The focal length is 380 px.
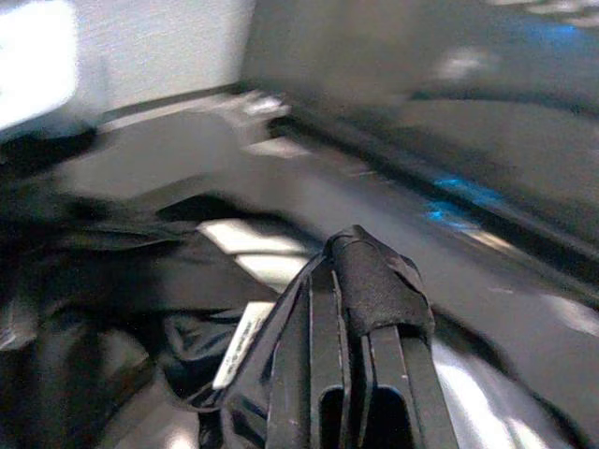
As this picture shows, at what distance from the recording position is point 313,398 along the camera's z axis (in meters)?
0.062

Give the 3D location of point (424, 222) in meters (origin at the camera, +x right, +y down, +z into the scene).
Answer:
(0.090, 0.001, 0.274)

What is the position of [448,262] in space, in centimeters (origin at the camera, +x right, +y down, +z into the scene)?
(10.6, 3.0, 27.0)

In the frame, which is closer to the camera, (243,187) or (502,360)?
(502,360)

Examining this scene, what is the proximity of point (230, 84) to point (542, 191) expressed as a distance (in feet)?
0.897

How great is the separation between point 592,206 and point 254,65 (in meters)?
0.286

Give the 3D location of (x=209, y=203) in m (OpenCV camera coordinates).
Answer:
(-0.091, -0.017, 0.376)

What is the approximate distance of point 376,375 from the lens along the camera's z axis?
0.065 m

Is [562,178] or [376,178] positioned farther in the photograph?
[376,178]

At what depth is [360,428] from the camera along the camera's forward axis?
0.066 metres

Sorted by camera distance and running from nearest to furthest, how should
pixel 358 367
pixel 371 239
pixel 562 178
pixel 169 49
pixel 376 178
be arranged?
pixel 358 367, pixel 371 239, pixel 562 178, pixel 376 178, pixel 169 49

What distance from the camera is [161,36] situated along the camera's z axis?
443mm

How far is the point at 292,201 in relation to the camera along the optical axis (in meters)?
0.345

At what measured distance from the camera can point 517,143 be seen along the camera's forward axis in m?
0.250

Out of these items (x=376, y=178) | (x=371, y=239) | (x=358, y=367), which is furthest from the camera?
(x=376, y=178)

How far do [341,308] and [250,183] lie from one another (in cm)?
28.8

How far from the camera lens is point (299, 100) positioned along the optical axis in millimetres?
336

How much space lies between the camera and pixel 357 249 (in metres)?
0.092

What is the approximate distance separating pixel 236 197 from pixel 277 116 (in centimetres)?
8.8

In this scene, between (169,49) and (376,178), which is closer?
(376,178)

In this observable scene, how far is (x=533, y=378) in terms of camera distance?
0.258 m

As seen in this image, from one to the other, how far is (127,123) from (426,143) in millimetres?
226
